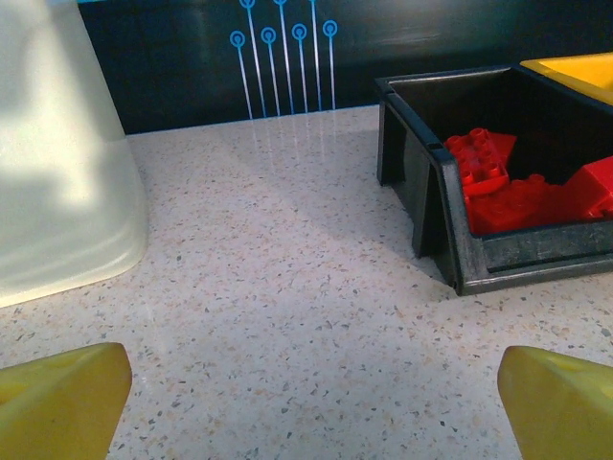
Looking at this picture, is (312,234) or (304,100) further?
(304,100)

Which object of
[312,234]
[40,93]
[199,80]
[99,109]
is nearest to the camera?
[40,93]

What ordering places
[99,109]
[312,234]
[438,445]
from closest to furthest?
[438,445] < [99,109] < [312,234]

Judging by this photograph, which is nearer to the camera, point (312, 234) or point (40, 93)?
point (40, 93)

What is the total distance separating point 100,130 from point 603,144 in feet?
0.965

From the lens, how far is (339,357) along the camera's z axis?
0.191 meters

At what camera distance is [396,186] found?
0.303 m

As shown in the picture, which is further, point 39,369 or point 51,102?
point 51,102

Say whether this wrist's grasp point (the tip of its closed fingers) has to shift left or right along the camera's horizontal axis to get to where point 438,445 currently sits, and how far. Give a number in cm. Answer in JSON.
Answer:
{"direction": "right", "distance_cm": 5.4}

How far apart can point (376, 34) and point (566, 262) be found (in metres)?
0.369

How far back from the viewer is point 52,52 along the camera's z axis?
0.582 ft

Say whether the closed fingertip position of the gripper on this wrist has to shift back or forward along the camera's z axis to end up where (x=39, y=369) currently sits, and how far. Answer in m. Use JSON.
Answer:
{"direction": "back", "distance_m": 0.018}

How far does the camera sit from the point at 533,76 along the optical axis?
0.892 feet

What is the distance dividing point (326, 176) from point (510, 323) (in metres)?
0.192

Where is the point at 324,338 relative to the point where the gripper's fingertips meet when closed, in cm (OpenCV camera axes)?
(0.8, 2.5, 10.9)

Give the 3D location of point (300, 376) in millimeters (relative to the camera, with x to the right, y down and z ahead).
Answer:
(-3, 73, 185)

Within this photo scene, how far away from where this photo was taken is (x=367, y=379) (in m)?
0.181

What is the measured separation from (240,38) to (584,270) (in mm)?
415

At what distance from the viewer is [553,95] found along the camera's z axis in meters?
0.251

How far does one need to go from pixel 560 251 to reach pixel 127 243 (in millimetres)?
259

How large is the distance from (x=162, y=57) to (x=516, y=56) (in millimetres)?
448

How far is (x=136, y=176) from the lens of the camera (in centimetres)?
29.4

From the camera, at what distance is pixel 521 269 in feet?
0.602

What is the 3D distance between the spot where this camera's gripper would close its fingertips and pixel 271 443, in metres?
0.092

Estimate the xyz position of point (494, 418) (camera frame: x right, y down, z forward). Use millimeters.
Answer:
(82, 82, 161)

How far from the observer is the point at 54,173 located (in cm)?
20.3

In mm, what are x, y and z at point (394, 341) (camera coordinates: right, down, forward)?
(46, 59, 196)
